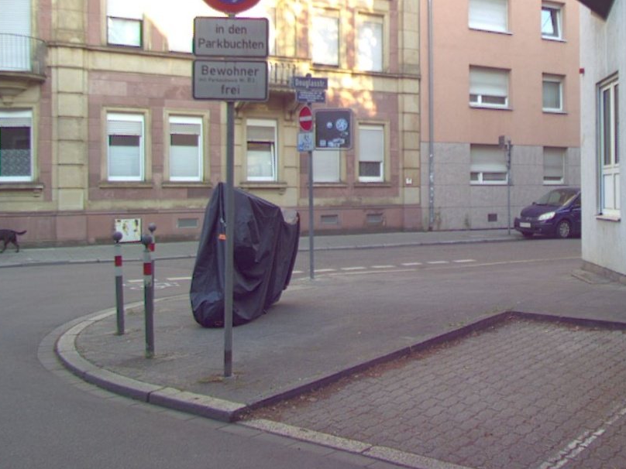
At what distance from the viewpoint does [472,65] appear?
26.6 meters

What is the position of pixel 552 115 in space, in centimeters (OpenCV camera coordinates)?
(913, -438, 2844)

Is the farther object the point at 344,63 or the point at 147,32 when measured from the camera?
the point at 344,63

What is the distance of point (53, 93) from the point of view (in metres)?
20.5

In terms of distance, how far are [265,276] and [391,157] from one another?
17.1 meters

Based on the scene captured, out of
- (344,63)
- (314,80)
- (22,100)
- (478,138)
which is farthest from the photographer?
(478,138)

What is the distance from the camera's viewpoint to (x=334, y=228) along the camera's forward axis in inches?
957

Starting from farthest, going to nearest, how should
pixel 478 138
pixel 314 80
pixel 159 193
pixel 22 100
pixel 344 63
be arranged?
pixel 478 138 → pixel 344 63 → pixel 159 193 → pixel 22 100 → pixel 314 80

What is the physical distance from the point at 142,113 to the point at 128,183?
1898 millimetres

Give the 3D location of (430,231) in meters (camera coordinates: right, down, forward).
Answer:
(4.01, -0.10, 25.95)

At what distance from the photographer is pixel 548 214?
2380 centimetres

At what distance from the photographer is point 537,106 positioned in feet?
91.9

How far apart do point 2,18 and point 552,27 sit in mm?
19934

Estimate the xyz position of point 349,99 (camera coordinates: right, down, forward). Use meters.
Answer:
(1.20, -4.21, 24.55)

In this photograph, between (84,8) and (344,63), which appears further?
(344,63)

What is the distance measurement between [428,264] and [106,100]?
10.0 metres

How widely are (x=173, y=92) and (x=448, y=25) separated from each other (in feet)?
32.9

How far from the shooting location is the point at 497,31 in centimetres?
2737

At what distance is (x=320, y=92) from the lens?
12568mm

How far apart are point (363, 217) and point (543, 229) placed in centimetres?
568

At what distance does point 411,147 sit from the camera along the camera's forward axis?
25.4 meters

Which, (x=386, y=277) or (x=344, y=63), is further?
(x=344, y=63)

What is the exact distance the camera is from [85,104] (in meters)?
20.8
